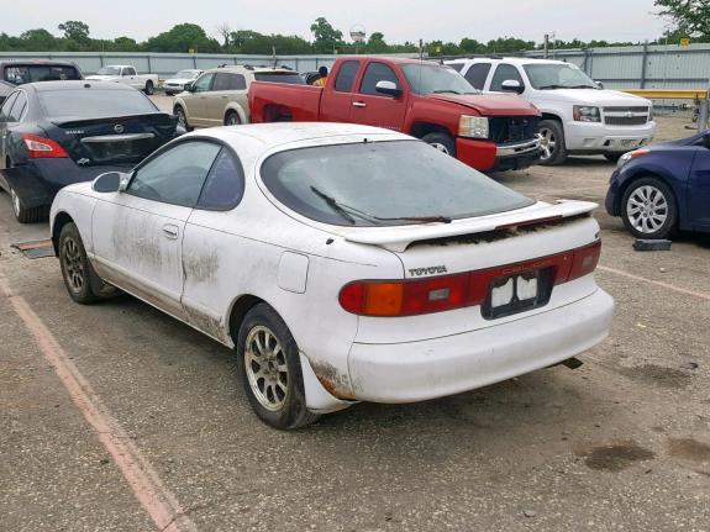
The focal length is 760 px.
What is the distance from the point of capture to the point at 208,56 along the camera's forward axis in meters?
49.6

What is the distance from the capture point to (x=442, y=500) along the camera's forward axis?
3.20m

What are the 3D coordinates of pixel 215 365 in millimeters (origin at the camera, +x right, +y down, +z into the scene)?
(-851, 610, 4661)

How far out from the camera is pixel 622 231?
8.53 m

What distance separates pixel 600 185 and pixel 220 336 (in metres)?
8.85

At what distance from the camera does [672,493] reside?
3.24 metres

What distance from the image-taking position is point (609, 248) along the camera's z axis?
7.69 meters

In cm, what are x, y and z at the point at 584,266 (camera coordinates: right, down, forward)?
(119, 0, 394)

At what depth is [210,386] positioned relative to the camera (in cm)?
436

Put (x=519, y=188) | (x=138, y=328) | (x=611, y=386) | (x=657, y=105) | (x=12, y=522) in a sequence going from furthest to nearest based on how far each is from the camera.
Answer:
(x=657, y=105) → (x=519, y=188) → (x=138, y=328) → (x=611, y=386) → (x=12, y=522)

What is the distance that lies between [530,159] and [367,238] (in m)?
8.76

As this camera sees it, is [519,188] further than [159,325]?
Yes

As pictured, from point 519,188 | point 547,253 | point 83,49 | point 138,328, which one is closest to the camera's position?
point 547,253

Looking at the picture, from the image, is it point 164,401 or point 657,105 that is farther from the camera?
point 657,105

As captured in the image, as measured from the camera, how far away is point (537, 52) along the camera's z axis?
28710 mm

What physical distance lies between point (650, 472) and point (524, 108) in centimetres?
863

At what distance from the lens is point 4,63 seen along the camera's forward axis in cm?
1554

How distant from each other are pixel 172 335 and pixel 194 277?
1130 mm

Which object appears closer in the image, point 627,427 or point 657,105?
point 627,427

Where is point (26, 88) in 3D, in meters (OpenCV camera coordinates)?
(-4.00, -2.17, 9.27)

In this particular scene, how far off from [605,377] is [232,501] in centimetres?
239

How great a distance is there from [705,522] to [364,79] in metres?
9.68

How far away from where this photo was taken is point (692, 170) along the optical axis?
745cm
